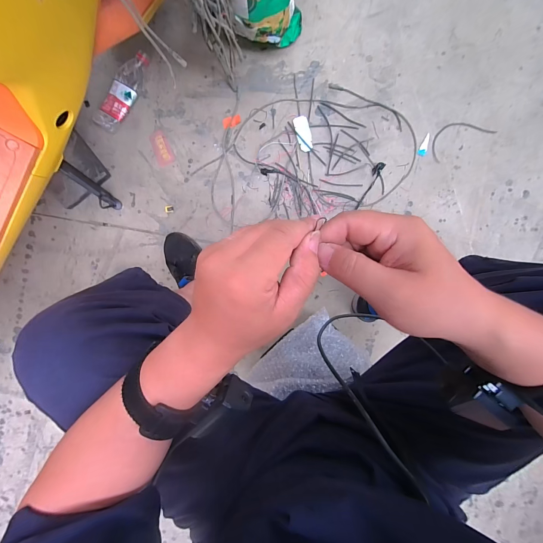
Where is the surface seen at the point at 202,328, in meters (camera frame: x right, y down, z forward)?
(-0.049, 0.040, 0.189)

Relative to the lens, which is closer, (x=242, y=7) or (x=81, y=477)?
(x=81, y=477)

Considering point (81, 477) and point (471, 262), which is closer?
point (81, 477)

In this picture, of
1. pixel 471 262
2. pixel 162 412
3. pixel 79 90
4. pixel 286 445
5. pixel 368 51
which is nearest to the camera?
pixel 162 412

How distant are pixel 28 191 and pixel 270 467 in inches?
27.30

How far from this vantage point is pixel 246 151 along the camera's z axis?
0.738m

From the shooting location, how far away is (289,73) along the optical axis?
71.8 cm

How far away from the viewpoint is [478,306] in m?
0.170

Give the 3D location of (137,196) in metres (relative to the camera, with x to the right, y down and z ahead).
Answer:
(-0.379, -0.214, 0.764)

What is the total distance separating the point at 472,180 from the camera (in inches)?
28.22

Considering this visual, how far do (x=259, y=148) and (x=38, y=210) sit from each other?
654mm

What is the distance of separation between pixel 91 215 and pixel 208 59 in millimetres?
539

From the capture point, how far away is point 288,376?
54.8cm

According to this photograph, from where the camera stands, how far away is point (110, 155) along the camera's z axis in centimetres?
75.9

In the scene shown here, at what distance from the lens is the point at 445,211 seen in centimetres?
72.9

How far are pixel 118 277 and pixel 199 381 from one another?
32.4cm

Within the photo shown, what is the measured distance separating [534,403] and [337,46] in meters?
0.855

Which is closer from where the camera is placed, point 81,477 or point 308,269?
point 308,269

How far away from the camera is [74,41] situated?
1.379 ft

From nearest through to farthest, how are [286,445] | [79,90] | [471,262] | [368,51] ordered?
[286,445], [471,262], [79,90], [368,51]

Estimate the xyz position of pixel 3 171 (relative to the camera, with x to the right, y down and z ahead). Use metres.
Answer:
(-0.522, -0.196, 0.524)

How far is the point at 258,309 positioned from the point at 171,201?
27.20 inches

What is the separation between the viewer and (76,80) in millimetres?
496
